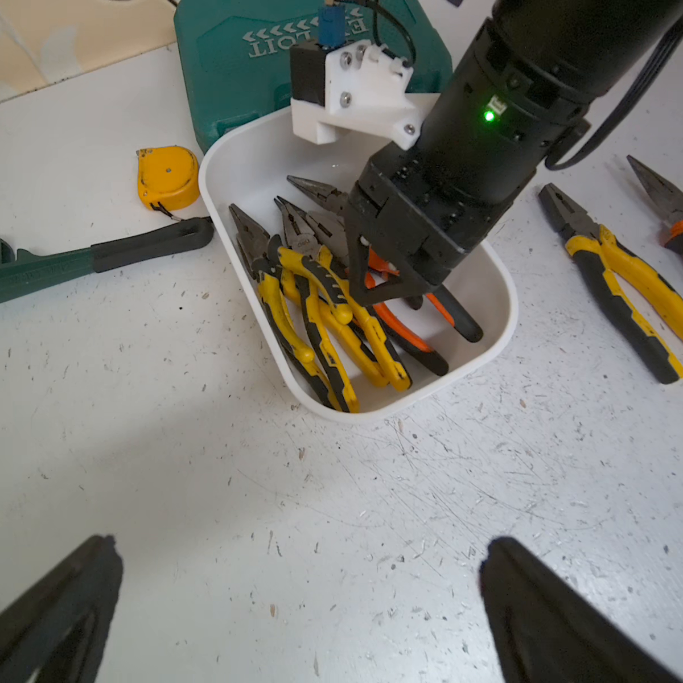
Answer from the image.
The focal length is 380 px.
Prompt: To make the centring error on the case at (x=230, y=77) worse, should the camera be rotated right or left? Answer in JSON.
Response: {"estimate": "right"}

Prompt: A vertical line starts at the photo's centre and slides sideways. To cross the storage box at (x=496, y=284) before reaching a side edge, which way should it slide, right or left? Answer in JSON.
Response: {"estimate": "right"}

